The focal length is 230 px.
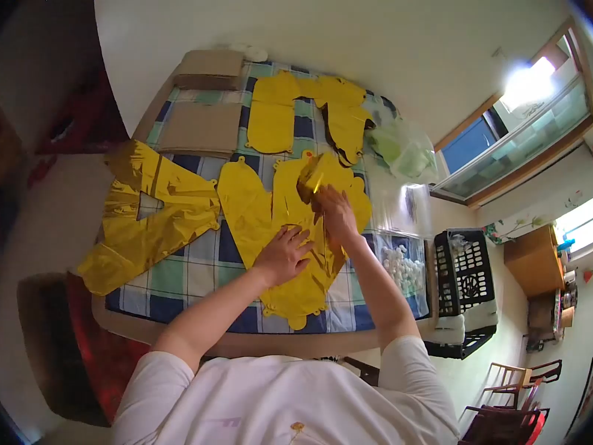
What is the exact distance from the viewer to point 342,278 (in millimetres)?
510

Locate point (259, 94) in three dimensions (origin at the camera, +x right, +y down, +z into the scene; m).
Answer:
(-0.115, -0.398, 0.626)

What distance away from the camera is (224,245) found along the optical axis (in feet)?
1.485

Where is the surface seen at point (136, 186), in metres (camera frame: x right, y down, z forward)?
(-0.372, -0.084, 0.429)

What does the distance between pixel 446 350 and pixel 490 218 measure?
218.7 cm

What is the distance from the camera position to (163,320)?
36.0cm

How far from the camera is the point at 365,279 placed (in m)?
0.428

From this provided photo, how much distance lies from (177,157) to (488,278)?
113.5cm

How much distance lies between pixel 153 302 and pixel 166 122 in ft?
1.490

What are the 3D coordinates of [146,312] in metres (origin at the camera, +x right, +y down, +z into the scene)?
(-0.297, 0.180, 0.355)

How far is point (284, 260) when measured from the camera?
1.430ft

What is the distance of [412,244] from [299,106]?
0.547 meters

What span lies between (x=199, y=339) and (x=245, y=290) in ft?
0.410

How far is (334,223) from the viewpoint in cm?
50.4

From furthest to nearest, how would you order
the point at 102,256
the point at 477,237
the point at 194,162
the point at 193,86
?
1. the point at 477,237
2. the point at 193,86
3. the point at 194,162
4. the point at 102,256

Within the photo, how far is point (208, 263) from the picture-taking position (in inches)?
16.84

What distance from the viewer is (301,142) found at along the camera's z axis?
1.967ft

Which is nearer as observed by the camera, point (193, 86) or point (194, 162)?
point (194, 162)

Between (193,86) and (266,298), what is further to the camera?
(193,86)

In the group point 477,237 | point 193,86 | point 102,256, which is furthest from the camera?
point 477,237

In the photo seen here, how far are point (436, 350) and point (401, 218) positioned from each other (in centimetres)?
44.3

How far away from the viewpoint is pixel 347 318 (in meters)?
0.475

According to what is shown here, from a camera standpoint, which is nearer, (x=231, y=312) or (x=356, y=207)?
(x=231, y=312)
